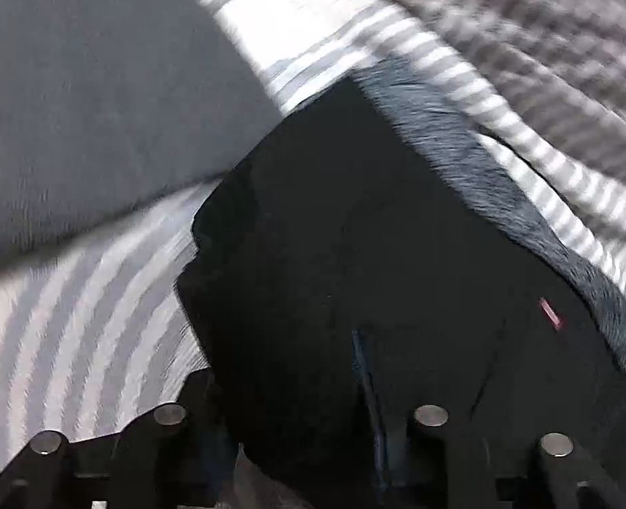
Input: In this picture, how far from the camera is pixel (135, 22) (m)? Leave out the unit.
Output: 0.176
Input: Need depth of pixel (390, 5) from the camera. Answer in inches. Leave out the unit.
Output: 9.1
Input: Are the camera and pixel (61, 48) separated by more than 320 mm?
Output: no
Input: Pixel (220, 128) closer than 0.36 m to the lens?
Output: yes
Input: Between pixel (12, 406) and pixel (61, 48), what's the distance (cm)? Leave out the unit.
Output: 16.1
